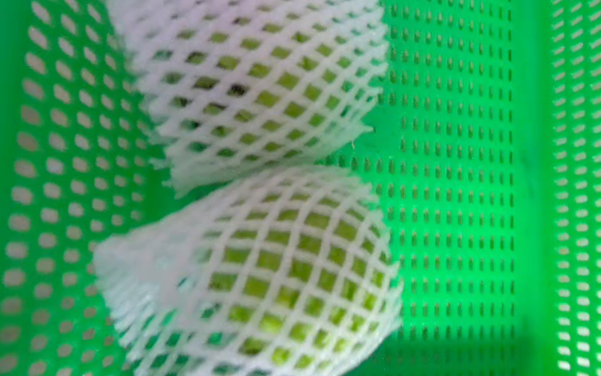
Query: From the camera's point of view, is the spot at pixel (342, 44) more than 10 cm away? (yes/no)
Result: yes
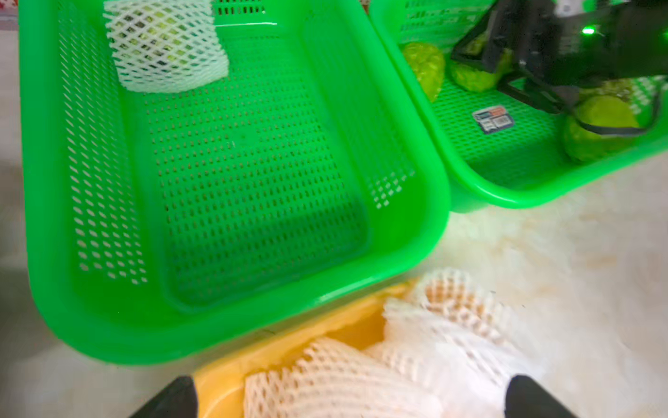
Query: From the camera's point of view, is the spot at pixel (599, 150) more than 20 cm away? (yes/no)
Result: yes
